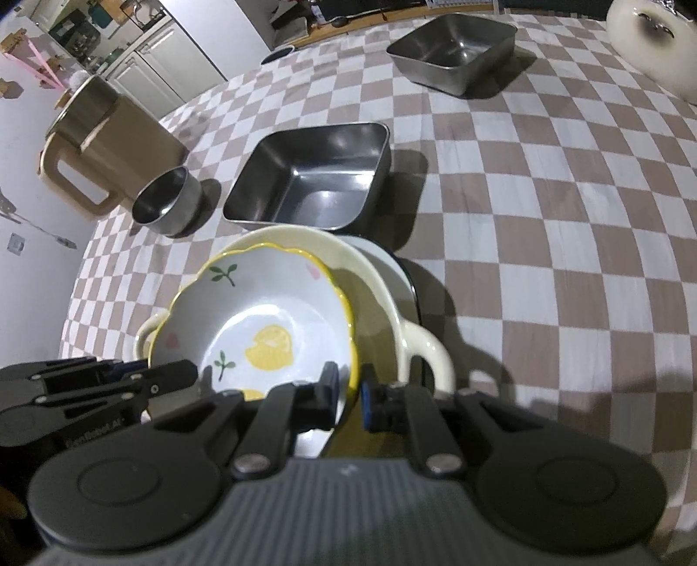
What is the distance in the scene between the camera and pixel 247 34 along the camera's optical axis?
4.687 ft

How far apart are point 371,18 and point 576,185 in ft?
6.203

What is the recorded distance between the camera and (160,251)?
0.345 metres

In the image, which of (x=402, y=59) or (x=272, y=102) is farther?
(x=272, y=102)

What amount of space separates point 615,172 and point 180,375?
1.150ft

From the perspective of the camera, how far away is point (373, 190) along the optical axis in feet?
0.696

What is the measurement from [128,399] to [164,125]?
2.055ft

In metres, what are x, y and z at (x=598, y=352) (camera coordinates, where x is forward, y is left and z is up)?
(0.155, -0.154, -0.035)

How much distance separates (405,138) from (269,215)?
0.144 metres

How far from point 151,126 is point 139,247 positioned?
0.597ft

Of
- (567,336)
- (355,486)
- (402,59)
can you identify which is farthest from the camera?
(402,59)

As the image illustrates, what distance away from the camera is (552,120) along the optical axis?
8.60 inches

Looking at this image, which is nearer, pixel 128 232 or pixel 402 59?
pixel 402 59

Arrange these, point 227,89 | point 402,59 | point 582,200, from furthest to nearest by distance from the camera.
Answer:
point 227,89
point 402,59
point 582,200

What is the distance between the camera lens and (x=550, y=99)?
22.6cm

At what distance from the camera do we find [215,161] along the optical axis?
372 mm

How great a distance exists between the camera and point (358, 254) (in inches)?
6.10

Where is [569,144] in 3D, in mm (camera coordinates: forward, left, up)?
(206, -186, 127)

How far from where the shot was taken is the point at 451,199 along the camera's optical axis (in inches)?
9.03

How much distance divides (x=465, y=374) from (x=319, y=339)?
3.60 inches

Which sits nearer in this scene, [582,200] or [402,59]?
[582,200]

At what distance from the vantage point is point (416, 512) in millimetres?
43

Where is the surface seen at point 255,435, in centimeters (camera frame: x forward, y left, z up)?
(6.5, 2.1, -3.1)
